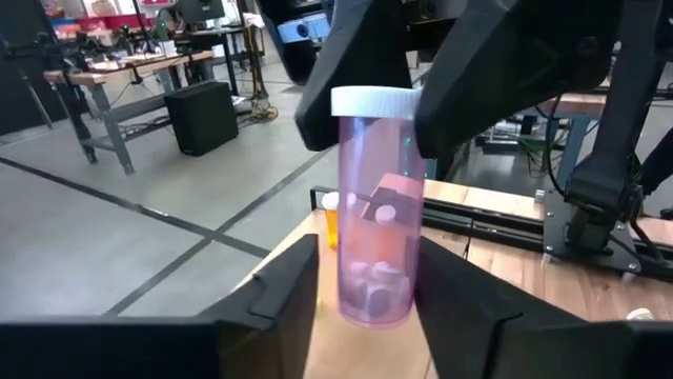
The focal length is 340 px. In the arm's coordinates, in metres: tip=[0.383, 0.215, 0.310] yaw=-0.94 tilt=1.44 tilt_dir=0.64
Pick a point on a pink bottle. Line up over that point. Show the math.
Pink bottle: at (375, 205)
Going straight down, the gripper lands at: (370, 251)
Offset right in the image ≈ 0.002 m
Offset up in the image ≈ -0.013 m, ignoring height (the point only appears above the landing spot because of the viewpoint)
Image right, in the arm's axes = (cos(yaw), sin(yaw)) = (cos(-0.94), sin(-0.94)) = (0.590, -0.808)
Image up, in the arm's axes = (-sin(yaw), cos(yaw)) = (0.808, 0.590)
Move = offset right * image right + offset up * image up = 0.002 * (0.590, -0.808) + (-0.013) * (0.808, 0.590) = (-0.009, -0.009) m
New position = tip + move = (0.383, 0.215) + (-0.009, -0.009) = (0.374, 0.206) m
Distance to move = sqrt((-0.009)^2 + (-0.009)^2) = 0.013 m
Lined up before the move (within 0.02 m)? 0.013 < 0.02, so yes
